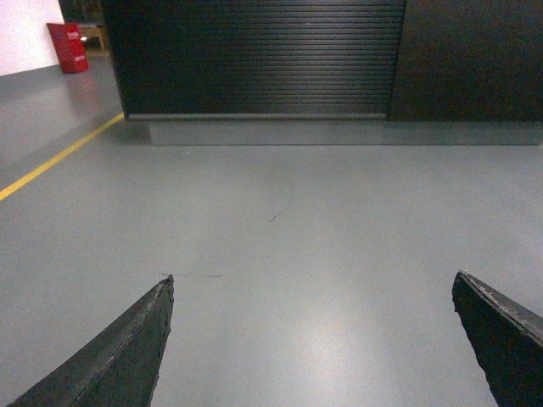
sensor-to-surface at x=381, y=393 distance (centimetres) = 68.5
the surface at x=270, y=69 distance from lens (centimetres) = 160.1
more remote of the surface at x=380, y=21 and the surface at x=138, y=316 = surface at x=380, y=21
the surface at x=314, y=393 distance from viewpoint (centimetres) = 68.7
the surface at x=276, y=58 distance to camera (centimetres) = 158.3
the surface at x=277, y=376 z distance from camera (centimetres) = 72.0
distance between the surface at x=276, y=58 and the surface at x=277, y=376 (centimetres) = 137.1
